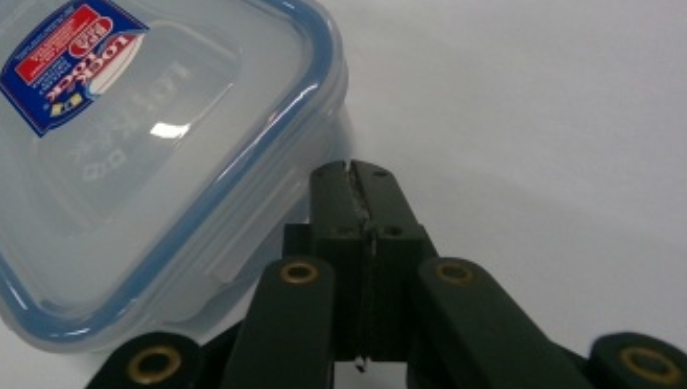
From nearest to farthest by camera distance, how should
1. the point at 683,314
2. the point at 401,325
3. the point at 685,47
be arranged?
the point at 401,325, the point at 683,314, the point at 685,47

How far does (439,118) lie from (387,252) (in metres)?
0.07

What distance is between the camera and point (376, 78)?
0.494 ft

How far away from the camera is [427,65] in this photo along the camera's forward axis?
0.486ft

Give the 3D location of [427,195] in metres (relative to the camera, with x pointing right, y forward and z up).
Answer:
(0.024, 0.132, 0.000)

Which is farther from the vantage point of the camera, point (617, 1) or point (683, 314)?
point (617, 1)

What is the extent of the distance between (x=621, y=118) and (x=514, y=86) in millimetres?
29

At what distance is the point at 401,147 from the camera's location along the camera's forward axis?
0.458 feet

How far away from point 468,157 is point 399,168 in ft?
0.07

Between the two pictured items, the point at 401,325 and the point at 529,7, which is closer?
the point at 401,325

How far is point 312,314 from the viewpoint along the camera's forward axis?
62 millimetres

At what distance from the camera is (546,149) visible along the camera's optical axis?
13.0cm

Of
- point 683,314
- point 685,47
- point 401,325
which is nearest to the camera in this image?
point 401,325

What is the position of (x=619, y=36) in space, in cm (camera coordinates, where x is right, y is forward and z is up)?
(8.2, 13.8, 4.7)

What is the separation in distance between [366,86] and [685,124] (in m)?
0.09

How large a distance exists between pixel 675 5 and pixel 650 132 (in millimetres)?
44

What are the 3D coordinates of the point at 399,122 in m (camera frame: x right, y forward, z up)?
(0.017, 0.143, 0.023)

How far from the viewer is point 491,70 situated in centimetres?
14.3

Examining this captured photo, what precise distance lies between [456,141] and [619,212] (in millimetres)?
45

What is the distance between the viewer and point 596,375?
59 mm

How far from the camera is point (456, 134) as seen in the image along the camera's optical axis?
0.14 m

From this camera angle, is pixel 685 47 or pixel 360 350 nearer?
pixel 360 350

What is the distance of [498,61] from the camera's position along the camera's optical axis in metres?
0.14
